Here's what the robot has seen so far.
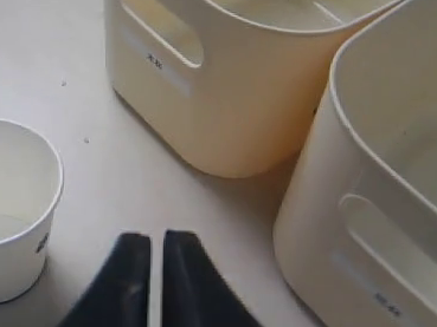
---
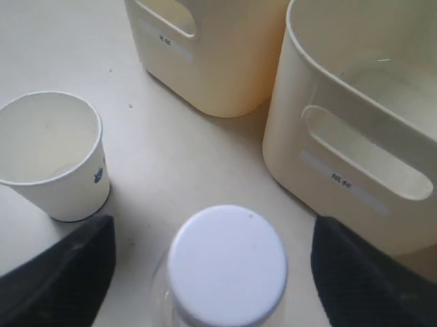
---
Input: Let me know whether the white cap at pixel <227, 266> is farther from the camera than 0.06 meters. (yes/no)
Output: yes
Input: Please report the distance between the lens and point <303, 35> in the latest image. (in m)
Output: 0.249
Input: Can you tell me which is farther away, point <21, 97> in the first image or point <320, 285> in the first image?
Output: point <21, 97> in the first image
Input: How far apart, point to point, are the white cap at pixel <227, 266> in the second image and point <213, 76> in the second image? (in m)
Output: 0.205
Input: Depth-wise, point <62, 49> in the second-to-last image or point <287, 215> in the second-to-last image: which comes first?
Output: point <287, 215> in the second-to-last image
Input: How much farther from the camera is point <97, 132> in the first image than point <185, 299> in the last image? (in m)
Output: 0.303
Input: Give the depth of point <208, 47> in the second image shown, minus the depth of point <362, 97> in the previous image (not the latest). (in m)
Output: -0.091
